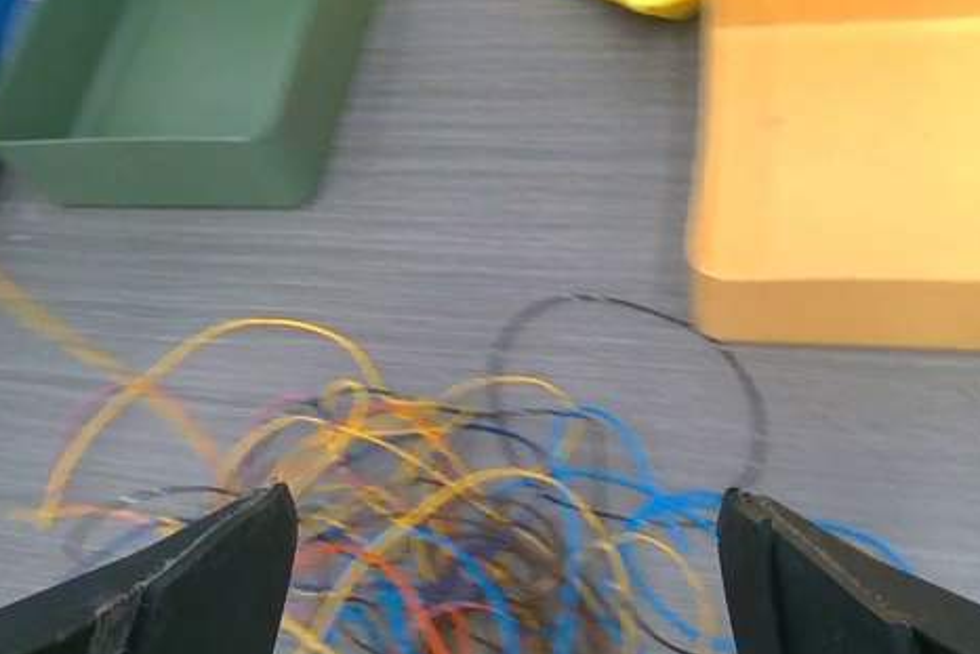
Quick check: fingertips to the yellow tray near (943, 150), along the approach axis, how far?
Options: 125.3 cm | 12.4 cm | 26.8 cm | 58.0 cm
26.8 cm
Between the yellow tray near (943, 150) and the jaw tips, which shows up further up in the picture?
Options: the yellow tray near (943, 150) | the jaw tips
the yellow tray near (943, 150)
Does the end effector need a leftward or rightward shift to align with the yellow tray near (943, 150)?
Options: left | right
right
